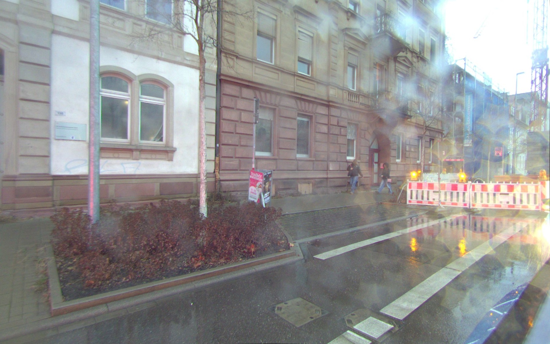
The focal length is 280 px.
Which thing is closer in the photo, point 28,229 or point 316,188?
point 28,229

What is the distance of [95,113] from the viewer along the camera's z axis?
25.3 ft

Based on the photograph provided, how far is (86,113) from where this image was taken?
7581 millimetres

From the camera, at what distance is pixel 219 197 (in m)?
9.84

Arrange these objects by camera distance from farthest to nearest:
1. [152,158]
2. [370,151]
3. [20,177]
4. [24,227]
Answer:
[370,151] > [152,158] > [20,177] > [24,227]

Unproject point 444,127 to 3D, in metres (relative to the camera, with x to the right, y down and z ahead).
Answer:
(14.26, -3.25, 23.37)

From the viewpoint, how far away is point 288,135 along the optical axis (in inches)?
477

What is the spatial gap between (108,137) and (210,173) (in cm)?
325

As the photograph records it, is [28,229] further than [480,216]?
No

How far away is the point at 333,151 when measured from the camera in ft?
46.2

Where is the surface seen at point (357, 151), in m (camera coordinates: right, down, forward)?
(4.73, -0.89, 15.72)

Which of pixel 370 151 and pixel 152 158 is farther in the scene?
pixel 370 151

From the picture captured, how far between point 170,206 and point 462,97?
28.1 meters

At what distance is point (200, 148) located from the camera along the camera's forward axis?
961 cm

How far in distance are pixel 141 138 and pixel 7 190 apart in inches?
130

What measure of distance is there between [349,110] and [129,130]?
417 inches

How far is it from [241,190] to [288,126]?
350 cm

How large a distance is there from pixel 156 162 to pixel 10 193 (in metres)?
3.39

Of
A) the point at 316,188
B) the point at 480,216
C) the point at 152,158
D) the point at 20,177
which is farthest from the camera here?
the point at 316,188

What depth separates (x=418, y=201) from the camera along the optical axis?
37.5 feet

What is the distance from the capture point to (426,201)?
11.4 m

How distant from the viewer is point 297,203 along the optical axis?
10.2 m

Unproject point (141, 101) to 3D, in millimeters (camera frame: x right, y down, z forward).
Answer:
(-3954, -1979, 8689)
